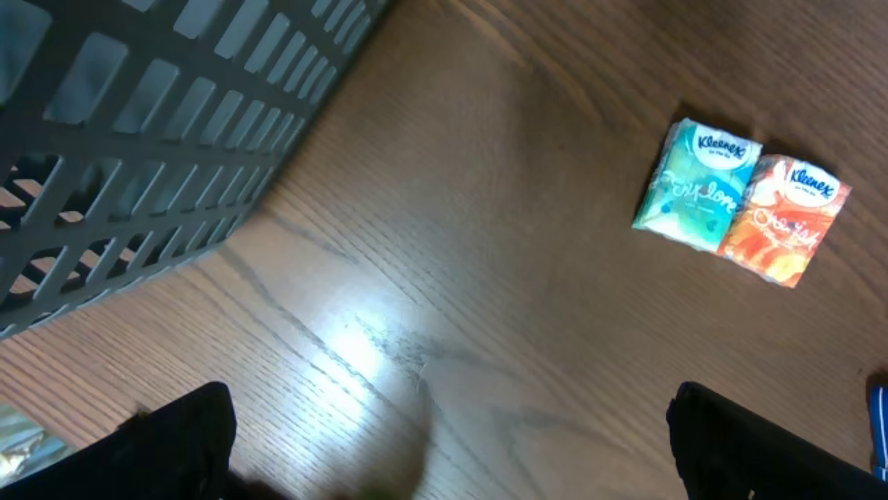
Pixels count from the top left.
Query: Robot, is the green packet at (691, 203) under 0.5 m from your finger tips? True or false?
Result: True
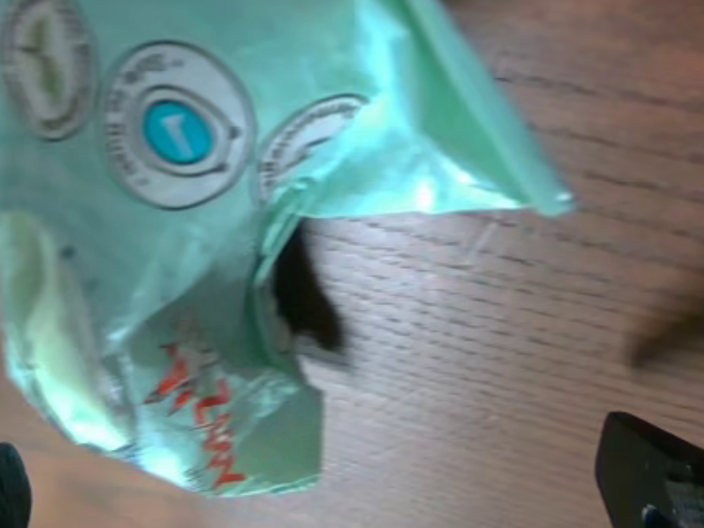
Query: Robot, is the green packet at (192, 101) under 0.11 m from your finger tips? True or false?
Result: True
